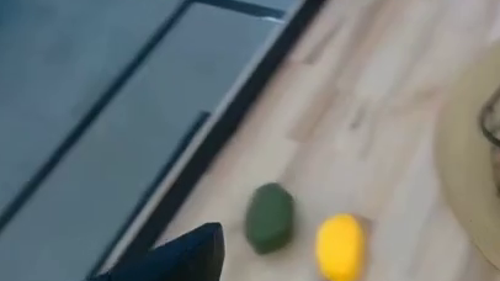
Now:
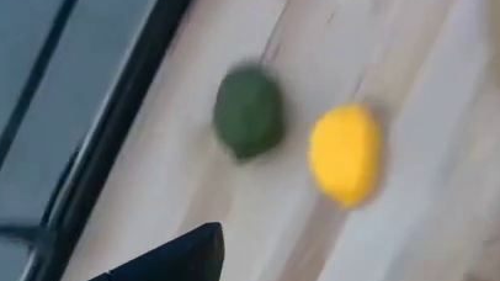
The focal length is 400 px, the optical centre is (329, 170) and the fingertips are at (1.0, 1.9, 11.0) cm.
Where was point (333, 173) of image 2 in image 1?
[333, 259]
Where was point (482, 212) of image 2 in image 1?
out of view
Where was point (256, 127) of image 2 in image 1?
[277, 227]
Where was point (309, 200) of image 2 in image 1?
out of view
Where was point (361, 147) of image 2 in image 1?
[353, 242]
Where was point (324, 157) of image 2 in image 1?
[327, 247]
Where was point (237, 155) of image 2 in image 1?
[257, 250]
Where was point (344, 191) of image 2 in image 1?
[337, 274]
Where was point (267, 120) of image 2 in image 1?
[285, 223]
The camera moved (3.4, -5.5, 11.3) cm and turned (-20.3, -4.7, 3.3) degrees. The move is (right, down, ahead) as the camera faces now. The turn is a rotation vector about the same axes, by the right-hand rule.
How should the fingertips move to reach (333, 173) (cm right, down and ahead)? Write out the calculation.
Same point in image 1: (333, 259)
Lens distortion: small
Without the rotation = (333, 259) rotated by (20.3, 4.7, -3.3) degrees = (367, 114)
Parallax in y = 114 − 173 = -59 px
Pixels from centre = 114 − 170 = -56 px
Depth = (focal length × move down − pixels from centre × move ahead) / parallax = (400 × (-5.5) − (-56) × 11.3) / (-59) = (-2200 − (-632.8)) / (-59) = -1567.2 / (-59) = 26.6 cm
Right of the camera = (x − centre x) × depth / focal length = (333 − 329) × 26.6 / 400 = 0.3 cm
Down from the camera = (y − centre y) × depth / focal length = (173 − 170) × 26.6 / 400 = 0.2 cm
Offset = (right, down, depth) − fingertips = (0.3, 0.2, 26.6) − (1.0, 1.9, 11.0) = (-0.7, -1.7, 15.6) cm
Is that point where the fingertips would close? no
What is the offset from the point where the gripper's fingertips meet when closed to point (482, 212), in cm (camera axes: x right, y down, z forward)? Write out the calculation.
Same point in image 1: out of view, so can't triangulate
Depth ≈ 27.8 cm
Right of the camera = (x − centre x) × depth / focal length = (482 − 329) × 27.8 / 400 = 10.6 cm
Down from the camera = (y − centre y) × depth / focal length = (212 − 170) × 27.8 / 400 = 2.9 cm
Offset = (right, down, depth) − fingertips = (10.6, 2.9, 27.8) − (1.0, 1.9, 11.0) = (9.6, 1.0, 16.8) cm
Is that point where the fingertips would close? no
